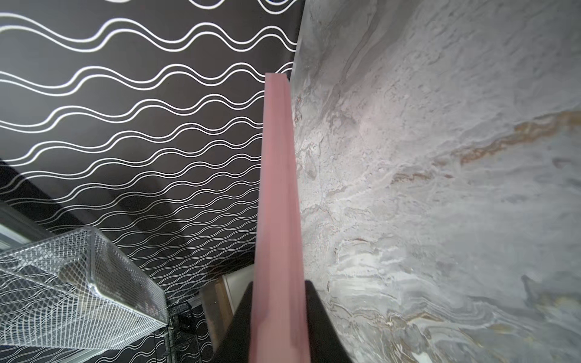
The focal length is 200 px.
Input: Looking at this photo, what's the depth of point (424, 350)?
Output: 18.2 cm
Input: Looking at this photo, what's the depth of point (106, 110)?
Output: 25.3 cm
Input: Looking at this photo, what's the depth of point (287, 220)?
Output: 9.4 cm
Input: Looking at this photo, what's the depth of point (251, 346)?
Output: 6.8 cm
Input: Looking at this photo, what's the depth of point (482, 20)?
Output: 10.2 cm
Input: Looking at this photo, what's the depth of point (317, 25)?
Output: 20.5 cm
